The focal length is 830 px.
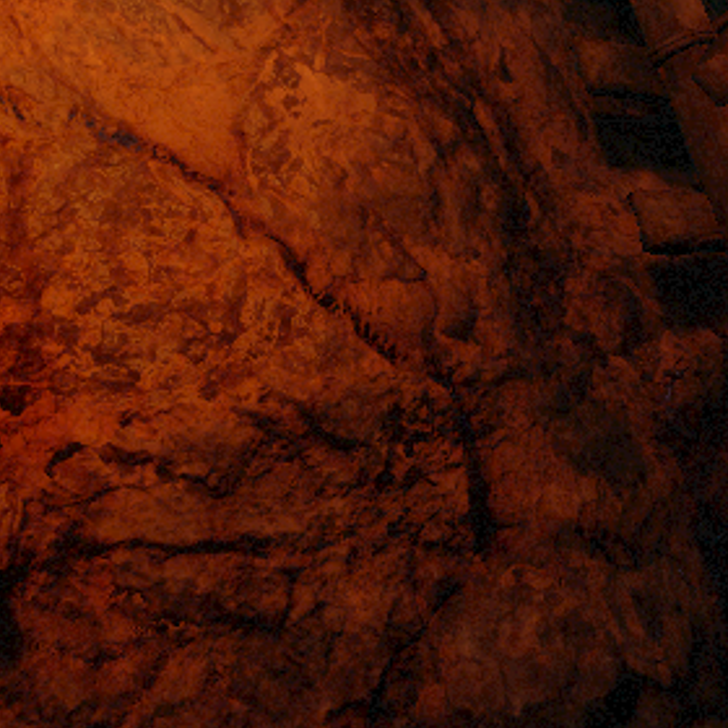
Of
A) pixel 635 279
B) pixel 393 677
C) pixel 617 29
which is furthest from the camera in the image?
pixel 617 29

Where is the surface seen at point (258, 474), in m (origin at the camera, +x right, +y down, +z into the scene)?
(-0.34, 0.33, 2.68)

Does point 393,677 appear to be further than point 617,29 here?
No

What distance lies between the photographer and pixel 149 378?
255 centimetres

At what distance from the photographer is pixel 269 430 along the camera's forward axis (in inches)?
106

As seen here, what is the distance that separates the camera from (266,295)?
269 centimetres

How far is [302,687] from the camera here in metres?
2.73

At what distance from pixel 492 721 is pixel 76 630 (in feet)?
4.39

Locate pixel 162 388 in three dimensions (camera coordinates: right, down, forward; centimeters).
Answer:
(-63, 7, 256)

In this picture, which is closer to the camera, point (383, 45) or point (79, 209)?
point (79, 209)

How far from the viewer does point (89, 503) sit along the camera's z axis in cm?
245

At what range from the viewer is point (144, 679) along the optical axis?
246cm

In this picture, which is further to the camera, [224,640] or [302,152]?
[302,152]

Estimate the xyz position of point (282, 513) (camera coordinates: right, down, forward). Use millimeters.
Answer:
(-272, 452, 2716)

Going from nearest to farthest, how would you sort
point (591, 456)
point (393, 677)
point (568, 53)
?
point (393, 677) < point (591, 456) < point (568, 53)

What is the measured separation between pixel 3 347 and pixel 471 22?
102 inches

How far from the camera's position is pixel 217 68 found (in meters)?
3.05

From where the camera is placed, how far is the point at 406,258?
306 cm

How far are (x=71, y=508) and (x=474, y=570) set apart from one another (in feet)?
4.54

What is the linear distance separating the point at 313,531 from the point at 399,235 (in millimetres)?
1097

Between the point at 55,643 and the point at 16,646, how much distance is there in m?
0.11

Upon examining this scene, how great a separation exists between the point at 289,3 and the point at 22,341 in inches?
71.1

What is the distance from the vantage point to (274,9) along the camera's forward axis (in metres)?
3.21
